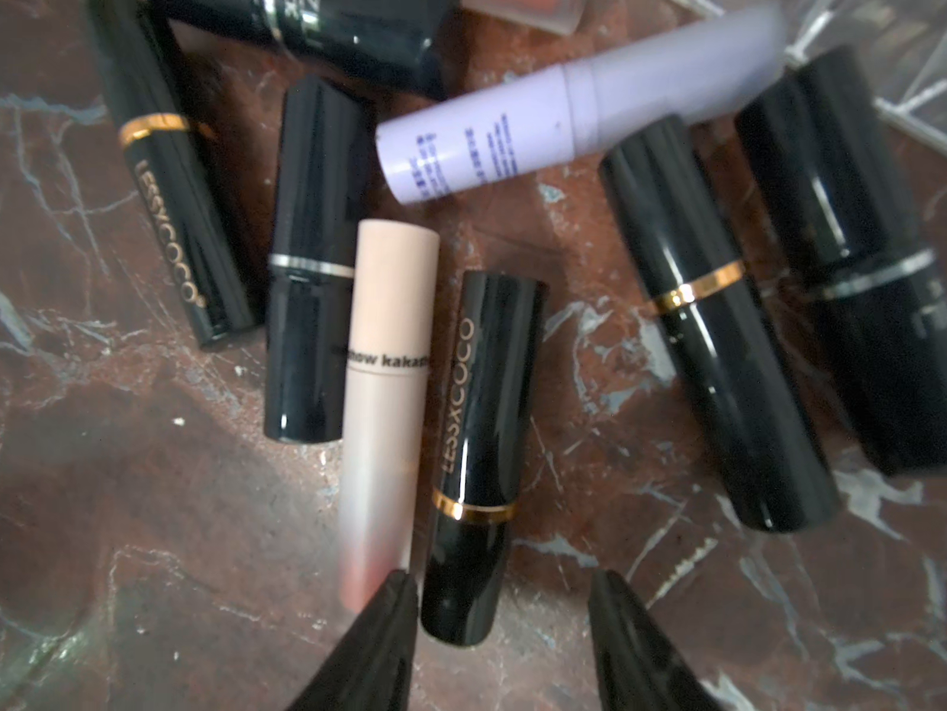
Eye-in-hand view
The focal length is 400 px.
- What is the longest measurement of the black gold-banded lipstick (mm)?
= 78
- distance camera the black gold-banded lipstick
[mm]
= 86
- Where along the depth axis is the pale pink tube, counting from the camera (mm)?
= 89
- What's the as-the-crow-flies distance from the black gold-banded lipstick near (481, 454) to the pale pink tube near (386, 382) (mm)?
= 26
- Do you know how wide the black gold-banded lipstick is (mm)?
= 18
